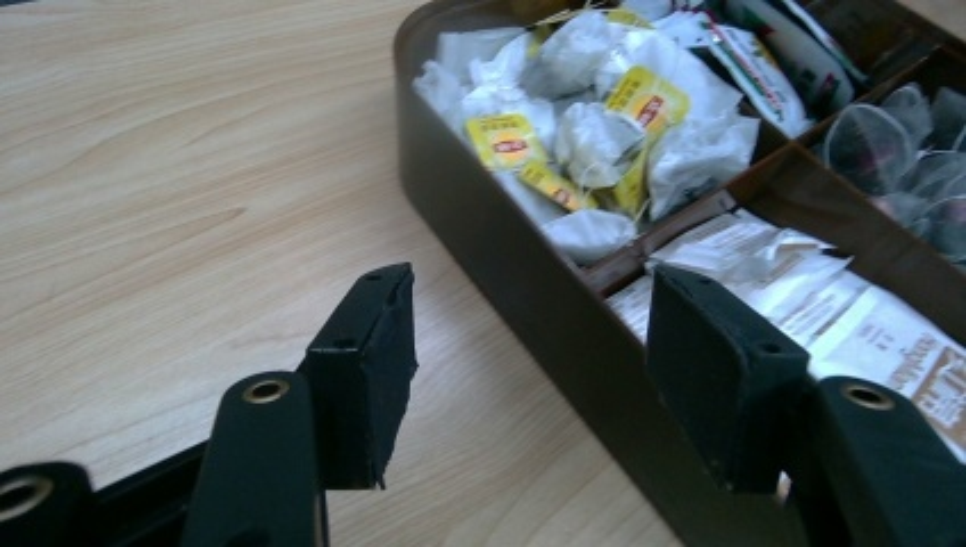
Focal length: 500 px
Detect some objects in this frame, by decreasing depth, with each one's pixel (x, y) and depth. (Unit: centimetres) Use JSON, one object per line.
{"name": "tea bag", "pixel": [506, 67], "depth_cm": 22.2}
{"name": "clear plastic cup", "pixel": [930, 178], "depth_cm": 21.5}
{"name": "tea bag", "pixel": [456, 51], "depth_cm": 21.3}
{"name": "tea bag", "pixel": [652, 51], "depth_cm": 21.3}
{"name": "tea bag", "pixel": [486, 101], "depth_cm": 21.2}
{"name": "clear plastic cup", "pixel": [869, 147], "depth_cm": 20.6}
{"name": "tea bag", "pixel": [566, 64], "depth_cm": 20.2}
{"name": "tea bag", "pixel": [438, 87], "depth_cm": 19.9}
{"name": "clear plastic cup", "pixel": [937, 226], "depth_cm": 19.8}
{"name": "white paper packet", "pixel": [632, 301], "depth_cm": 18.6}
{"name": "tea bag", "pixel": [693, 156], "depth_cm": 18.1}
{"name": "tea bag", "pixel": [595, 144], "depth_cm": 17.7}
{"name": "white paper packet", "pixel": [880, 340], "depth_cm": 17.0}
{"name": "tea bag", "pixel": [541, 210], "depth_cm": 16.9}
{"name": "tea bag", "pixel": [584, 235], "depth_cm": 15.9}
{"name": "brown divided organizer box", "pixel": [559, 311], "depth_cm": 15.6}

